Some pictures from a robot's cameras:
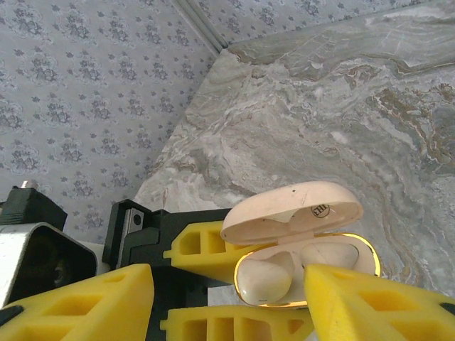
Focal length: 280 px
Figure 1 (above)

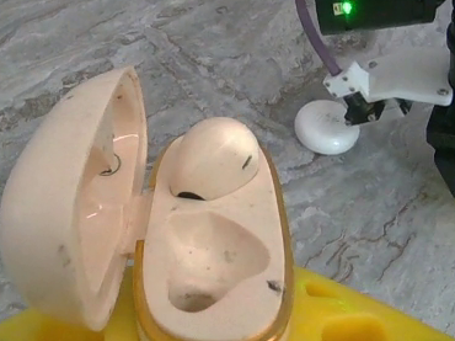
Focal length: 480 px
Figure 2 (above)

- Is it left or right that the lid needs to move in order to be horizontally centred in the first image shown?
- left
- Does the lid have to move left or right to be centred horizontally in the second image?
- right
